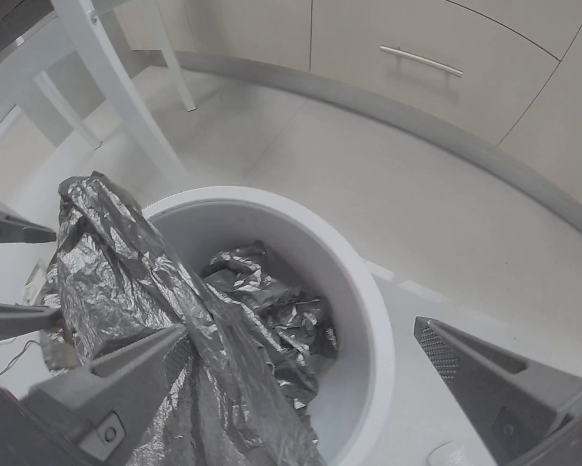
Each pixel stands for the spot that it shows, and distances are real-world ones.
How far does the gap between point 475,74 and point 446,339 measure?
1.473ft

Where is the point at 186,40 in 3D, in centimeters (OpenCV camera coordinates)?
(-32.3, -56.3, 49.6)

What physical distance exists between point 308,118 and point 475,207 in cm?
46.3

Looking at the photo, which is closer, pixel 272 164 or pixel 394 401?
pixel 394 401

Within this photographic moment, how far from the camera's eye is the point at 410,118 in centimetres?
46.2

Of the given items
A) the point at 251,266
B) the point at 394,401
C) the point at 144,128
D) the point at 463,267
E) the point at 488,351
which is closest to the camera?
the point at 488,351

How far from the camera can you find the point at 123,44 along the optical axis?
57.6cm

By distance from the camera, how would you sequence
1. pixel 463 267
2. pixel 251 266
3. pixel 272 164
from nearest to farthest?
pixel 251 266 → pixel 463 267 → pixel 272 164

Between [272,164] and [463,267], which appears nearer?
[463,267]

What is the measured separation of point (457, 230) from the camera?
15.62 inches

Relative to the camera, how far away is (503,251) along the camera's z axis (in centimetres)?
37.1

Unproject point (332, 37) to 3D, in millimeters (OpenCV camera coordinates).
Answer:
(79, -381, 341)

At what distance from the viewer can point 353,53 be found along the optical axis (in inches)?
13.87

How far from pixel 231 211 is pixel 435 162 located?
51.5 centimetres

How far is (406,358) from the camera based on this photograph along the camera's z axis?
32.1 cm

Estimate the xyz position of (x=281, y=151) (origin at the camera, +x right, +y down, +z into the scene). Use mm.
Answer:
(-24, -187, 495)

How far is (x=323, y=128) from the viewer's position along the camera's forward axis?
0.52 m

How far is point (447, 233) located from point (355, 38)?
0.42 metres

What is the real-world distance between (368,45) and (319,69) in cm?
13.0

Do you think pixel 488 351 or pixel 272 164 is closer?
pixel 488 351

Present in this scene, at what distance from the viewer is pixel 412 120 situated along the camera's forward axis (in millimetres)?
464

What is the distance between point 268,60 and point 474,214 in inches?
24.02

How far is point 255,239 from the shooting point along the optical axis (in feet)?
0.67
